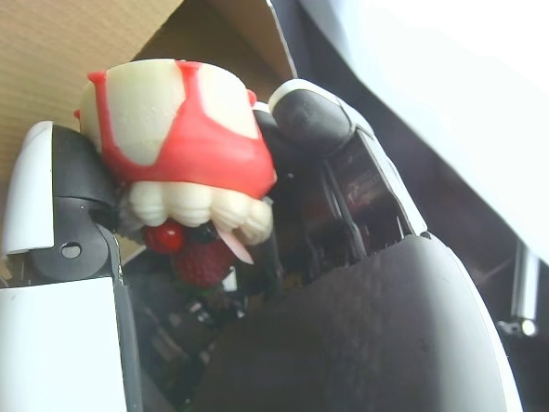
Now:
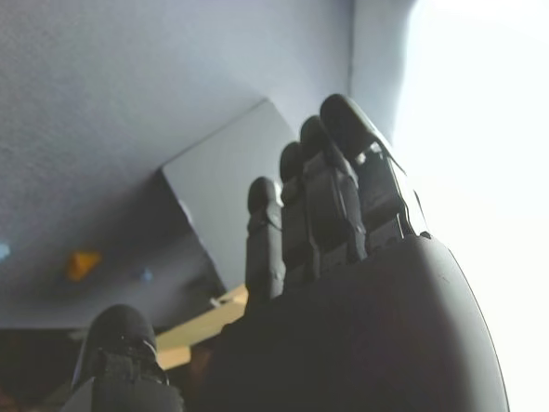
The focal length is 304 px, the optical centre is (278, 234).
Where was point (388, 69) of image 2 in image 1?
out of view
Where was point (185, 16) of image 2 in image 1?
out of view
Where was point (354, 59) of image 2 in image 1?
out of view
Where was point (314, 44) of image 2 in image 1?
out of view
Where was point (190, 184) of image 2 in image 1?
out of view
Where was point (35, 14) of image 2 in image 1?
out of view
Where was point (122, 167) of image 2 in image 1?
out of view
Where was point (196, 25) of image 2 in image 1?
out of view
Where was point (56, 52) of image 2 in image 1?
out of view
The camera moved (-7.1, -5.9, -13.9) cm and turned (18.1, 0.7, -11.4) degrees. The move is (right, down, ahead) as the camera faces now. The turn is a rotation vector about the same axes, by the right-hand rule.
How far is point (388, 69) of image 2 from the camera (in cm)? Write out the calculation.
Match in image 1: out of view, so can't triangulate
Depth ~ 31.3 cm
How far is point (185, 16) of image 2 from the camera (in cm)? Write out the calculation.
Match in image 1: out of view, so can't triangulate
Depth ~ 22.0 cm
